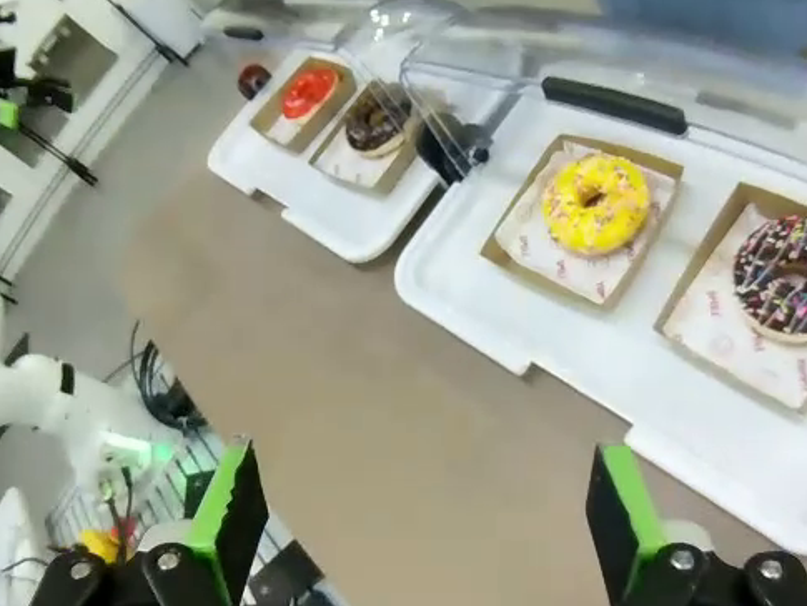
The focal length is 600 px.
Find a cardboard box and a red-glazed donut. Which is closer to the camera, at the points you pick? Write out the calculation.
Cardboard box: at (754, 363), depth ≈ 37.2 cm
Red-glazed donut: at (315, 85), depth ≈ 80.4 cm
Comparison: 37.2 < 80.4
Closer to the camera: cardboard box
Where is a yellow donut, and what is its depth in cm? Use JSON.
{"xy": [596, 202], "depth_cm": 49.2}
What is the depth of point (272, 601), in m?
0.649
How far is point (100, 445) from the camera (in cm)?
83.7
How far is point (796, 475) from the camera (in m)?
0.323
